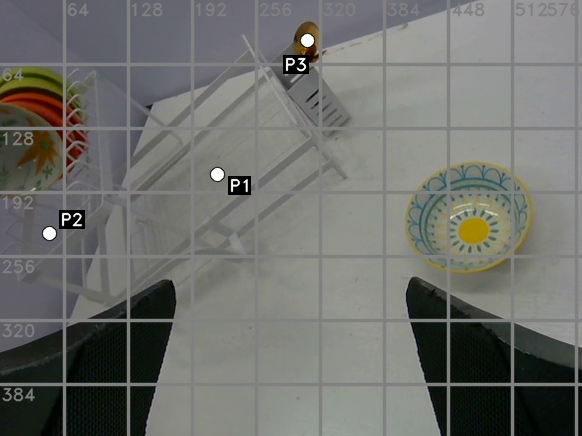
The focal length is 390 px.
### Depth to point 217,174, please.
72.7 cm.

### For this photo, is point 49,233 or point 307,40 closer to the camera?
Point 307,40.

